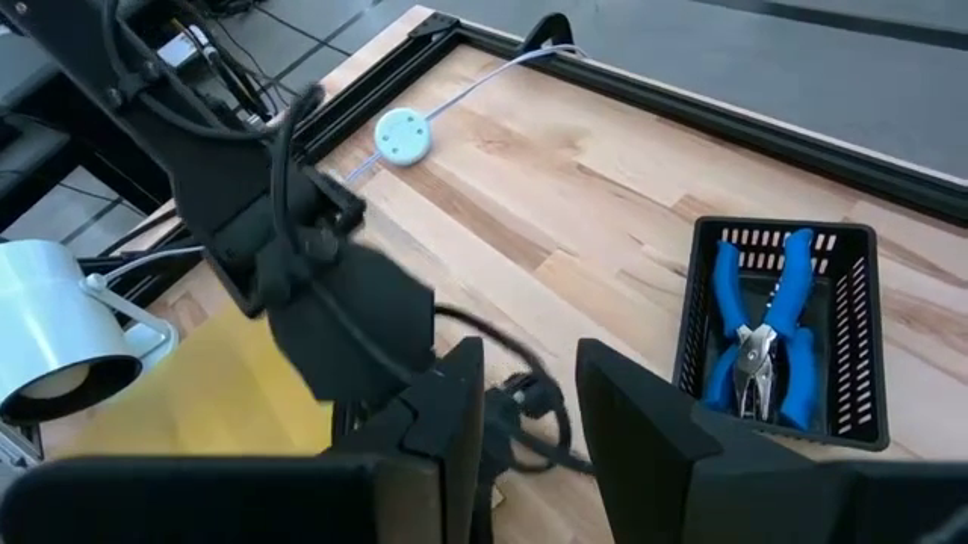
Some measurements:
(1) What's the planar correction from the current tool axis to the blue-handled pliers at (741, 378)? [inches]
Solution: right: 6.4 inches, then down: 4.9 inches
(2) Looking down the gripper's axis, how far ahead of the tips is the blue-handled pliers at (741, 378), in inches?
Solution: roughly 7.4 inches
